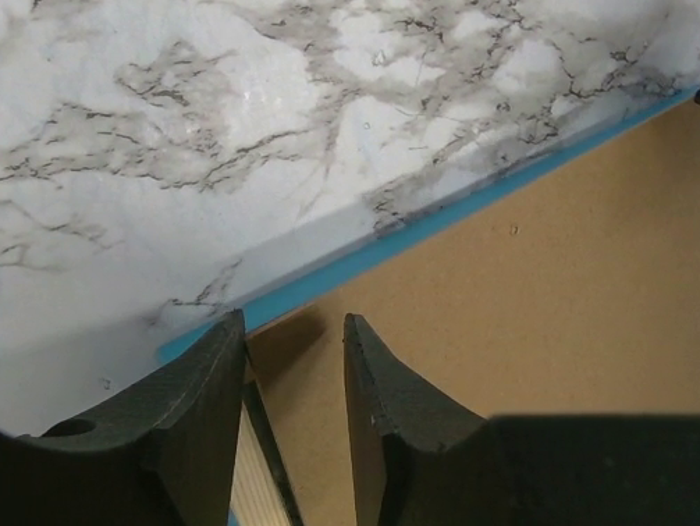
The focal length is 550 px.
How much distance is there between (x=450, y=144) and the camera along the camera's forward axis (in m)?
0.217

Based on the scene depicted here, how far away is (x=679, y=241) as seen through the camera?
0.295 meters

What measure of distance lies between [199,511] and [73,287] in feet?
0.266

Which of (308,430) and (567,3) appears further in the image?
(567,3)

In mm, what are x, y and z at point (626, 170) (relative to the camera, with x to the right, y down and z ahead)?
(125, -42, 253)

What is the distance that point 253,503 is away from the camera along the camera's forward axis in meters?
0.170

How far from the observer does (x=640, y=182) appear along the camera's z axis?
0.261m

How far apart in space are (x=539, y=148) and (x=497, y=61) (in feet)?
0.148

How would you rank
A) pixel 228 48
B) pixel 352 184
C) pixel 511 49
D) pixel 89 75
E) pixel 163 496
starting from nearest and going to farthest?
pixel 163 496 < pixel 89 75 < pixel 228 48 < pixel 352 184 < pixel 511 49

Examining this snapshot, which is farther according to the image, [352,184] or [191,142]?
[352,184]

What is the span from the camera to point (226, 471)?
0.118 meters

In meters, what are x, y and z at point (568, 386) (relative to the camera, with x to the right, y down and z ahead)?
(0.099, 0.056, 0.254)

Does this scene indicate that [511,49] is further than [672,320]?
No

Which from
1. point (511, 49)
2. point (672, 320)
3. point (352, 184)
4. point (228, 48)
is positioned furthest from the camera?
point (672, 320)

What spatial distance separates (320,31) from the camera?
17.8cm

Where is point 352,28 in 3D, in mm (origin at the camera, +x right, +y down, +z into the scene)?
(1, -80, 185)

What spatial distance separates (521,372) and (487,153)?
0.301ft

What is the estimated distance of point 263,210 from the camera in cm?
17.4

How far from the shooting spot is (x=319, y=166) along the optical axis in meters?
0.184

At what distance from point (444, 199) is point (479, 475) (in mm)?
185

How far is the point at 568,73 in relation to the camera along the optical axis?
25.4cm

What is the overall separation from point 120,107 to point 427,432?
122 mm

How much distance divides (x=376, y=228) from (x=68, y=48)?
0.374 ft
